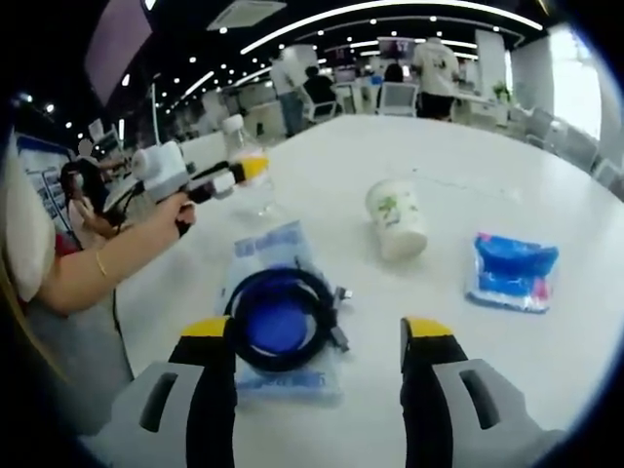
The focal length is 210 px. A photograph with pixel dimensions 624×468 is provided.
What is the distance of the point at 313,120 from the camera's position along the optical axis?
2.540 meters

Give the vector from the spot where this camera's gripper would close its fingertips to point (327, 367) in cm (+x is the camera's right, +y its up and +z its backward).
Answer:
(-0.2, -6.3, -2.3)

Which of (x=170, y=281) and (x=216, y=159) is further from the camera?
(x=216, y=159)

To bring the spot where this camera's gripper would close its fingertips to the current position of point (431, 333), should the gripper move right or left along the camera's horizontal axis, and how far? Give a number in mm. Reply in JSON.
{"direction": "right", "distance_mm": 43}

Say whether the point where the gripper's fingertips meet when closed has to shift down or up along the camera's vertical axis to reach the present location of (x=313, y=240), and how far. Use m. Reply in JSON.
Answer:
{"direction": "up", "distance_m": 0.042}

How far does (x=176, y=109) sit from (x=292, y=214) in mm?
5929

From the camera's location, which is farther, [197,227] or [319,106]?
[319,106]

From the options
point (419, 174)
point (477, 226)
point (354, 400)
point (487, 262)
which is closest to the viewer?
point (354, 400)

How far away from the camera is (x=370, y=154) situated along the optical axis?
48.0cm

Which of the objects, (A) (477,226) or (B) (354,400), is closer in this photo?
(B) (354,400)

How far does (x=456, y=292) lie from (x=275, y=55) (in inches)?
164.88

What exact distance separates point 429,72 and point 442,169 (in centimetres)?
219.2

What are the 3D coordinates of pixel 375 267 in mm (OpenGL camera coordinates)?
(68, -42, -226)

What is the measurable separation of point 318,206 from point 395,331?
234mm

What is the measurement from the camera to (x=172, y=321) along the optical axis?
209 millimetres

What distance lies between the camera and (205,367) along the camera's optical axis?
62 millimetres

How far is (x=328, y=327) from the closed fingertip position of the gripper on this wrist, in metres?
0.050

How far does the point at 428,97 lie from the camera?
175.6cm

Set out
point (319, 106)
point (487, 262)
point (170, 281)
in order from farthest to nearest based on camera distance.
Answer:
point (319, 106), point (170, 281), point (487, 262)

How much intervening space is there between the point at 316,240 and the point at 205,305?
0.567 feet

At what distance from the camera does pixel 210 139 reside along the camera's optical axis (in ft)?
5.436

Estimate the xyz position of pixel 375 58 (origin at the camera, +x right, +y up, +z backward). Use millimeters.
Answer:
(1575, 4526, -3906)

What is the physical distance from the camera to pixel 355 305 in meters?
0.196

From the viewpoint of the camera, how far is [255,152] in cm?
29.3

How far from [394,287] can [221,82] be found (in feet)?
19.769

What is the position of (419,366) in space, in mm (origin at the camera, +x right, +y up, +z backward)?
(42, -55, -63)

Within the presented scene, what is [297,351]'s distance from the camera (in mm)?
158
